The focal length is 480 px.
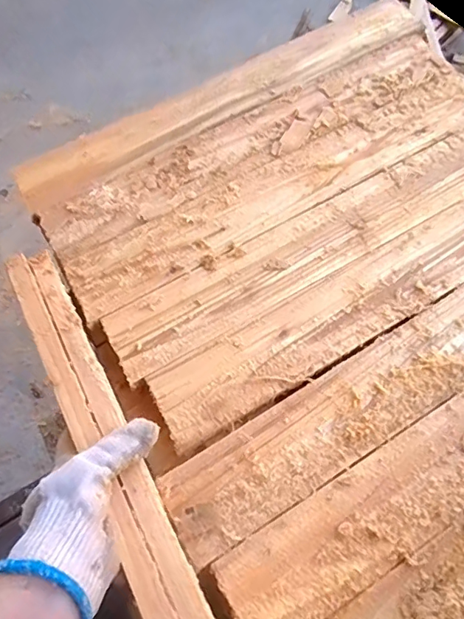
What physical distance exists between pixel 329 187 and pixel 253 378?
0.22 metres

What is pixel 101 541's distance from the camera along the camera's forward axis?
1.046ft

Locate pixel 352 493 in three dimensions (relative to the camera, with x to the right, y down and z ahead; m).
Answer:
(0.094, 0.143, 0.376)

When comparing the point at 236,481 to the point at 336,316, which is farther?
the point at 336,316

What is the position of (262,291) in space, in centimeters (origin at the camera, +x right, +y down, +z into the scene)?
(2.8, -1.7, 45.1)

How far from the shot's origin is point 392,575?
352 mm

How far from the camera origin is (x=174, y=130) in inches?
20.97

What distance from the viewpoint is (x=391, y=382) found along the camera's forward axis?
0.41m

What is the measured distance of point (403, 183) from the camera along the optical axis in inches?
19.60

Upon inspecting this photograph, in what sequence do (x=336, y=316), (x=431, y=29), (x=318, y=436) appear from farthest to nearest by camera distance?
(x=431, y=29)
(x=336, y=316)
(x=318, y=436)

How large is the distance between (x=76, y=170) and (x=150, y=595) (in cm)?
40.7

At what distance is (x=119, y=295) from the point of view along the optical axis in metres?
0.45

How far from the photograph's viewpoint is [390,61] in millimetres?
568

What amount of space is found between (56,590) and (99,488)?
63 mm

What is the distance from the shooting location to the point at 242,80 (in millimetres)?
563

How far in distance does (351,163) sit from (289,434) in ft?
0.96

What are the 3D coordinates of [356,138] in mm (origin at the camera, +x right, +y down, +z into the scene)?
(136, -187, 523)

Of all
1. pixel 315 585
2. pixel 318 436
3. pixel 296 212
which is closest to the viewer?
pixel 315 585

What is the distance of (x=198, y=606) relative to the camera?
1.087 feet

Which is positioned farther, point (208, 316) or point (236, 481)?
point (208, 316)

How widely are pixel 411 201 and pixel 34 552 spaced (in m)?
0.45

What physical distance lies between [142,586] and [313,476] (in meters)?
0.15
